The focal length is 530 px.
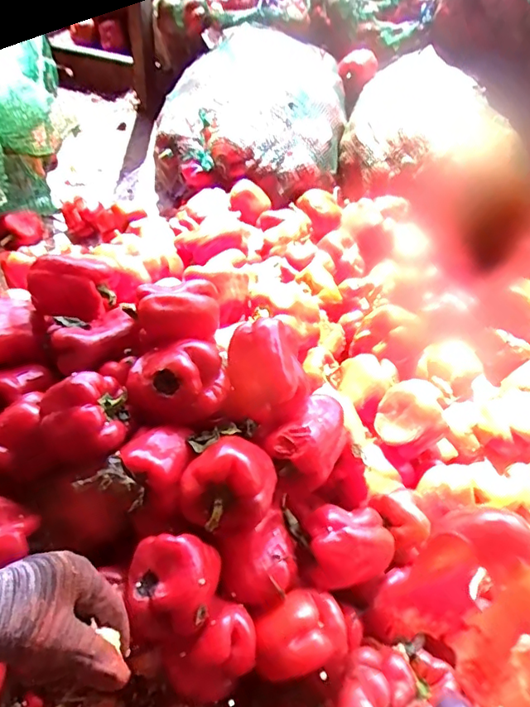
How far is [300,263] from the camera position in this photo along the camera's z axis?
885 millimetres

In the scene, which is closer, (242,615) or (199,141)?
(242,615)

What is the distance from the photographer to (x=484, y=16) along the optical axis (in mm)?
1262

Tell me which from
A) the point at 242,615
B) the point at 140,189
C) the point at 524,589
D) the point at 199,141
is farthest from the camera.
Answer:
the point at 140,189

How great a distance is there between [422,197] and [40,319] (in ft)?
2.854

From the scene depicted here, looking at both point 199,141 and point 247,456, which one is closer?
point 247,456

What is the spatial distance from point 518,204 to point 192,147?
2.495 ft

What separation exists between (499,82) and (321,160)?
1.644ft

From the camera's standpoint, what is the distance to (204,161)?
112.4 centimetres

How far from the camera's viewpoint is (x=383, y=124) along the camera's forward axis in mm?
1174

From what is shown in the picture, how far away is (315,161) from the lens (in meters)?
1.203

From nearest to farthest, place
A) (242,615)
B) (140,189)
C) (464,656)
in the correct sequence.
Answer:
(464,656), (242,615), (140,189)

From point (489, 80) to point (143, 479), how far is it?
130.0 cm

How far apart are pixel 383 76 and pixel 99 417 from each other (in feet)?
3.818

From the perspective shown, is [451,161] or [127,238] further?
[451,161]

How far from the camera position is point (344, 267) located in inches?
36.87

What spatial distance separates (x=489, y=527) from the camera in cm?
25.6

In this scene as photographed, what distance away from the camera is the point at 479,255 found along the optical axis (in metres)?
1.299

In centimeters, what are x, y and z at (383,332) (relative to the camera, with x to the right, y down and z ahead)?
(17.9, -3.2, 80.9)

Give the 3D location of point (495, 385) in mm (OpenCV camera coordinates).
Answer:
(396, 55, 918)

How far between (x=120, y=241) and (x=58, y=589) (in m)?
0.514

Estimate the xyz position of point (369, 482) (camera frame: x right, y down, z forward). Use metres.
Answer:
(0.138, 0.169, 0.703)

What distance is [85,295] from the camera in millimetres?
729
